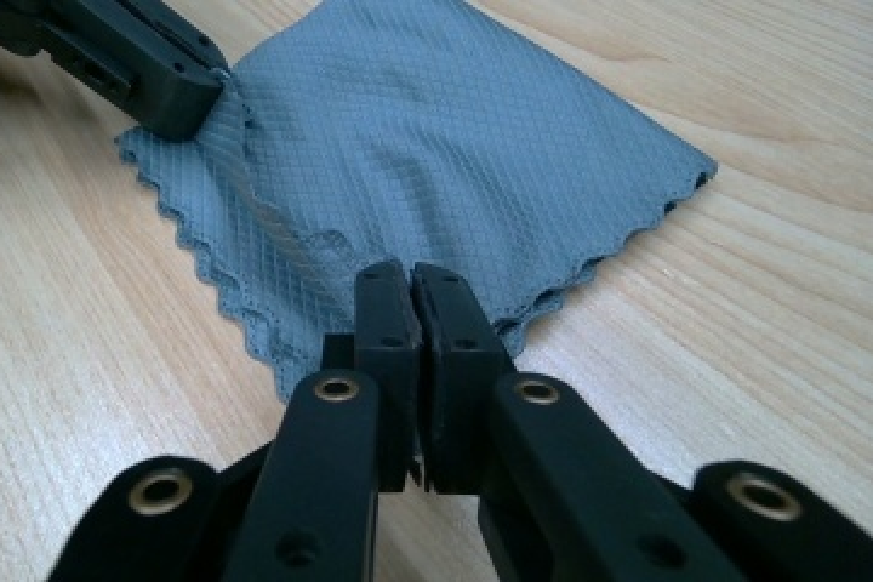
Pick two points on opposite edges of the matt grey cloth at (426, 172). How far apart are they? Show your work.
Actual size: about 11.6 cm
Opposite edges: (221, 309), (577, 73)
Size in pixels = sqrt((577 - 221)^2 + (309 - 73)^2) = 427 px
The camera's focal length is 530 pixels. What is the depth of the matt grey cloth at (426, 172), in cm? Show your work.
Distance = focal length * actual size / size in pixels = 530 * 11.6 / 427 = 14.4 cm
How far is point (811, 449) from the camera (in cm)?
10.1
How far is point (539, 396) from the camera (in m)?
0.068
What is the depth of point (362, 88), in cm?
15.5
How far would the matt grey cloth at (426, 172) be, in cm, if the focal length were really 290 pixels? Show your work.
Distance = focal length * actual size / size in pixels = 290 * 11.6 / 427 = 7.9 cm
